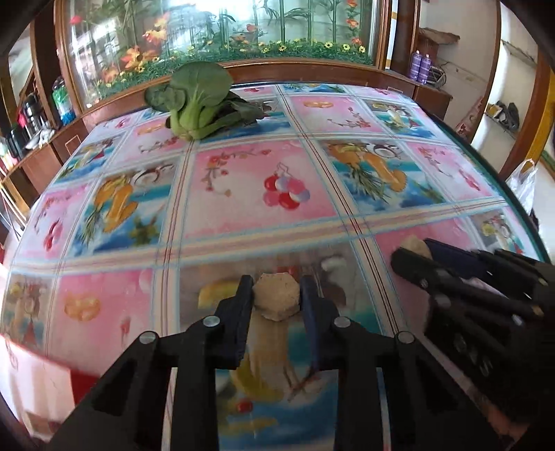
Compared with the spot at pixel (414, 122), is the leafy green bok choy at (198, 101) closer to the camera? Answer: Yes
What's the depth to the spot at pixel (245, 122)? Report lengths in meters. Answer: 0.269 m
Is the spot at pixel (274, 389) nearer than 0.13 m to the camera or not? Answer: Yes
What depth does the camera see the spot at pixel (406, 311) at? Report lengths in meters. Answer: 0.114 m
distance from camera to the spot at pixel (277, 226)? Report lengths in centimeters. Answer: 15.8 cm
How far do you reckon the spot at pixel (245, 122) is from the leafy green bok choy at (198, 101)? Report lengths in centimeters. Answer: 7.9 cm
